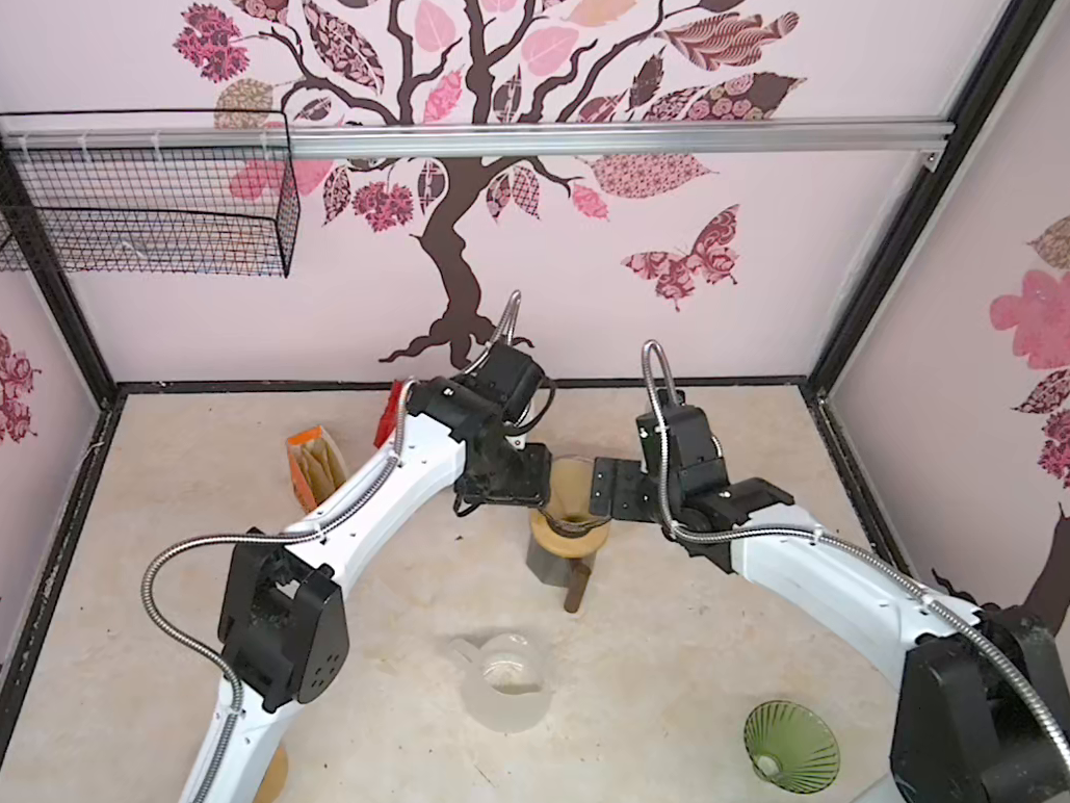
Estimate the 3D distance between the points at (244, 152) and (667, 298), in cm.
65.9
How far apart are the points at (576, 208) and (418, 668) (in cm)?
65.7
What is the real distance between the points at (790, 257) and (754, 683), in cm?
63.4
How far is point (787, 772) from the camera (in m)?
0.84
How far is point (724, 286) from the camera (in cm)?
115.9
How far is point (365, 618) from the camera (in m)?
0.97
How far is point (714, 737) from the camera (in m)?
0.88
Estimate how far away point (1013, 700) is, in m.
0.50
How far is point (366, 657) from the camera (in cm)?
93.6
